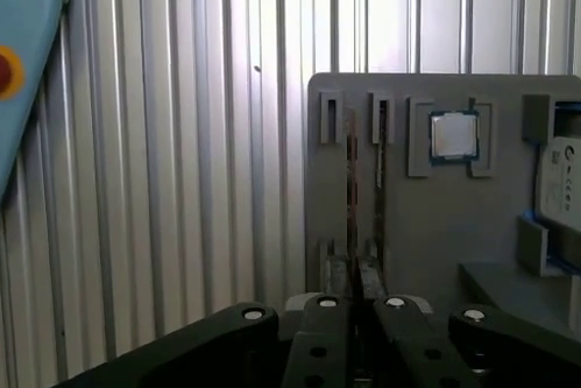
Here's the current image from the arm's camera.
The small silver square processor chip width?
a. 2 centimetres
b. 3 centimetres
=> b
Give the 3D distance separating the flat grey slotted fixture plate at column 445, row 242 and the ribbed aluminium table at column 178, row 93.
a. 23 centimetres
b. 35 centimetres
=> a
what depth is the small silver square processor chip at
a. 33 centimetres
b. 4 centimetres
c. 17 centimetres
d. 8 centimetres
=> a
